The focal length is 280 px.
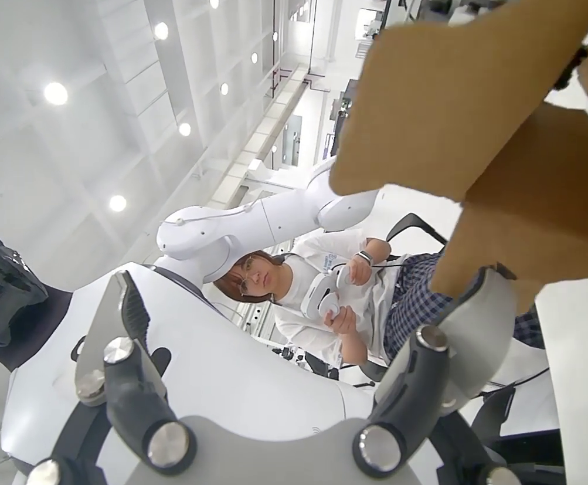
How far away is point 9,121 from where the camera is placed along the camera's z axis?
280.1cm

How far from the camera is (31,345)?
335mm

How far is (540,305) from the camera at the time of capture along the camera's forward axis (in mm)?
338

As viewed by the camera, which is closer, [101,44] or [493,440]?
[493,440]

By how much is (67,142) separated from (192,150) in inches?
81.81

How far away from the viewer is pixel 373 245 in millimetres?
866

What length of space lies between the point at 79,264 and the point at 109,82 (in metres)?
2.54

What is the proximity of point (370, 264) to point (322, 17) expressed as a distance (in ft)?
22.02

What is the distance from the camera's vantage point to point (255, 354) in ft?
1.26

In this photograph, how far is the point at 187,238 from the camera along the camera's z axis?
467mm

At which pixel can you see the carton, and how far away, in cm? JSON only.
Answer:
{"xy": [507, 238], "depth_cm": 9.6}

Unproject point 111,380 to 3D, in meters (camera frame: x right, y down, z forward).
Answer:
(-0.047, 0.036, 0.068)

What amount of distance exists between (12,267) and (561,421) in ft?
2.38

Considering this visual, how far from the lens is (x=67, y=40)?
3.06m

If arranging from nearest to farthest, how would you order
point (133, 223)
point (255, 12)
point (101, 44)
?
point (101, 44), point (133, 223), point (255, 12)

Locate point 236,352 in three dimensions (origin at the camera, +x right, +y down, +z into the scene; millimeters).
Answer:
(-79, 151, 371)

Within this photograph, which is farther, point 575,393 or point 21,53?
point 21,53

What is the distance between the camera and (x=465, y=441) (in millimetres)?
72
